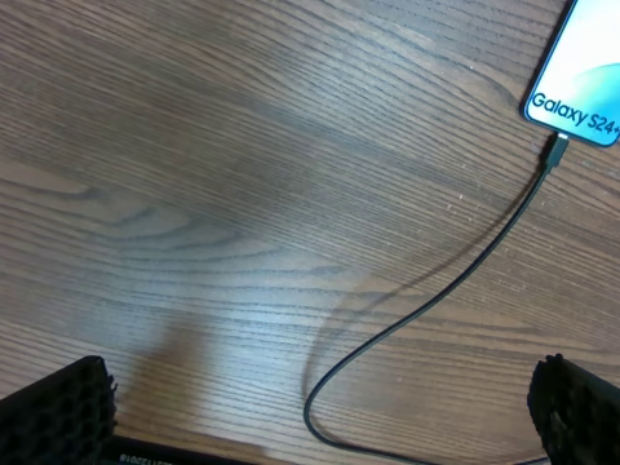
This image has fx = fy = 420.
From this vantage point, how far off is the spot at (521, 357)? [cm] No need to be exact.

36 cm

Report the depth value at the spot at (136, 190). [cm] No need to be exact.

28 cm

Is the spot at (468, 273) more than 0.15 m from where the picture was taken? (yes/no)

yes

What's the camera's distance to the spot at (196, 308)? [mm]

315 mm

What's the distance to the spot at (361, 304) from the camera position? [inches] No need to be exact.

13 in

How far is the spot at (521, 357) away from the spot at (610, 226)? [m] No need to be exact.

0.13 m

